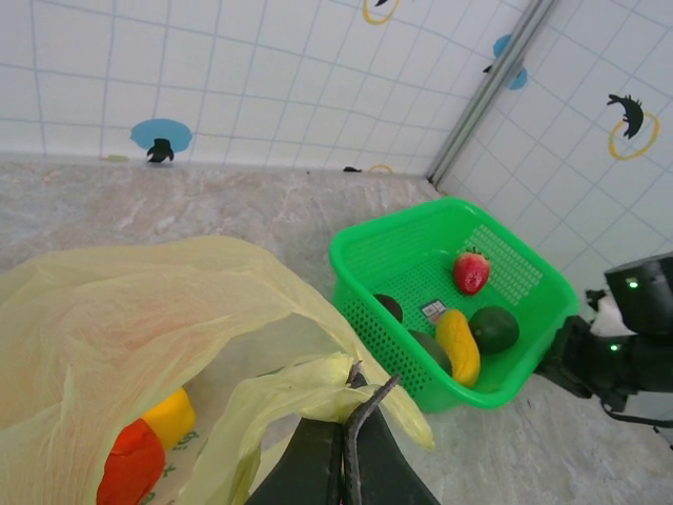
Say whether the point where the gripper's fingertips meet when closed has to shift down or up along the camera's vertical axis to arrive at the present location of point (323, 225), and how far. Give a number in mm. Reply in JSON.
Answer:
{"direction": "up", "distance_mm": 80}

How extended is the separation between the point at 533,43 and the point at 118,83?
0.755m

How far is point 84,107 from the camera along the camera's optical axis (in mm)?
559

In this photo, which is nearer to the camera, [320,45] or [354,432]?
[354,432]

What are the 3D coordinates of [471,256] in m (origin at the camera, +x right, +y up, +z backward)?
(0.225, -0.003, -0.678)

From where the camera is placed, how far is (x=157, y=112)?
1.997ft

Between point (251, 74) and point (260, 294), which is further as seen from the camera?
point (251, 74)

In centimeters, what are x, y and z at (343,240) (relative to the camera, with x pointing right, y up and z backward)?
(1.0, 1.7, -51.0)

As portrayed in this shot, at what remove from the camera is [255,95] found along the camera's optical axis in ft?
2.173

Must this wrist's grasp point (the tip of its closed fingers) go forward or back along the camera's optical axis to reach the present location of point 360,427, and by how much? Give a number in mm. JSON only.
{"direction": "back", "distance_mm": 27}

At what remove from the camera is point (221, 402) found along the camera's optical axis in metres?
0.379

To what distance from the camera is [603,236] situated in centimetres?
73.2

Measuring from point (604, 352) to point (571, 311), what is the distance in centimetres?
19.7

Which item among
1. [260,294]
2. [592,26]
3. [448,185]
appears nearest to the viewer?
[260,294]

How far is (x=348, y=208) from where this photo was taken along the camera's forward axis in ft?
2.431

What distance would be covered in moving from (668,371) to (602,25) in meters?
0.634

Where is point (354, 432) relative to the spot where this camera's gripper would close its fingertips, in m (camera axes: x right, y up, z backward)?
(0.002, 0.004, 0.029)

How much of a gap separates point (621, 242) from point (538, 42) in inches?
16.40

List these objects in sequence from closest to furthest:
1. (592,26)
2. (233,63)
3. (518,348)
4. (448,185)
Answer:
(518,348)
(233,63)
(592,26)
(448,185)

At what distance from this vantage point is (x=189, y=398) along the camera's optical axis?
37.8cm

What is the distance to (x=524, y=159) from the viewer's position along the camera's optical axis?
84.2cm

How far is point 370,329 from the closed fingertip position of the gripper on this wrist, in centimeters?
37.3

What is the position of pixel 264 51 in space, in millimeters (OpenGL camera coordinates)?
(-107, 307, -618)

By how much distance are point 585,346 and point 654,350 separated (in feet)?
0.241

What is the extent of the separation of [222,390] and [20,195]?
354 mm

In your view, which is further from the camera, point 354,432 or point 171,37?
point 171,37

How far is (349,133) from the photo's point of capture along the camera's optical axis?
2.662 ft
